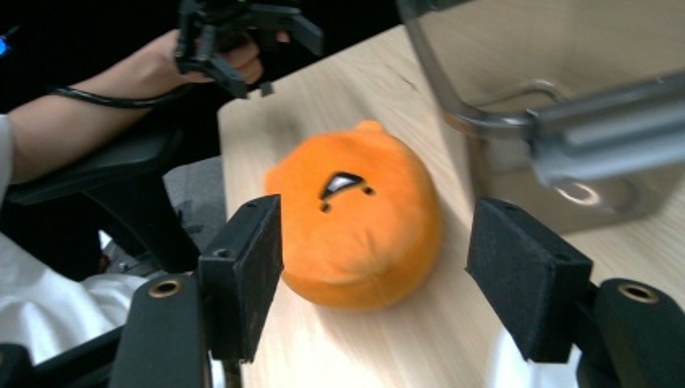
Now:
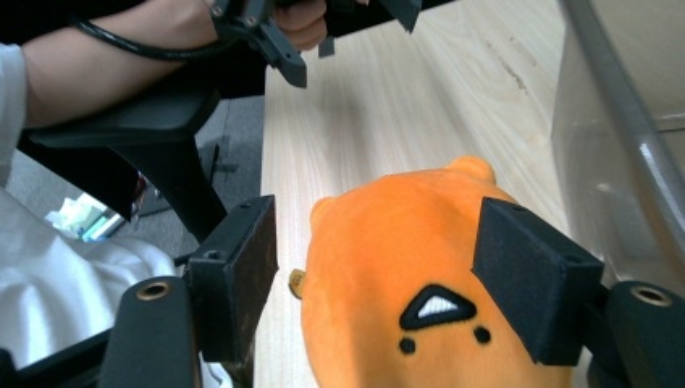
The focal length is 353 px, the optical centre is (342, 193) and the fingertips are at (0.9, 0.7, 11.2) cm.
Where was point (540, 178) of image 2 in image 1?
[433, 144]
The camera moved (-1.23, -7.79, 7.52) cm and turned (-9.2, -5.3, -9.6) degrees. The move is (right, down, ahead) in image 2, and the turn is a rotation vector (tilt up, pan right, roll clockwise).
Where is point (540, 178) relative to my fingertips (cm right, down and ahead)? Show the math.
Same point in image 1: (433, 144)
Lens distortion: small
Corrected for the turn = (433, 144) rotated by (9.2, 5.3, 9.6) degrees = (485, 102)
Shift in y = 102 - 178 = -76 px
Pixels from centre = 102 - 193 = -91 px
Depth = (focal length * move down - pixels from centre * move ahead) / shift = (353 * (-7.79) - (-91) * 7.52) / (-76) = (-2749.87 - (-684.32)) / (-76) = -2065.55 / (-76) = 27.2 cm
Right of the camera: about 15.4 cm
Down from the camera: about -1.2 cm
Offset = (right, down, depth) - fingertips = (15.4, -1.2, 27.2) - (0.9, 0.7, 11.2) = (14.5, -1.9, 16.0) cm
Would the fingertips close on that exact spot? no
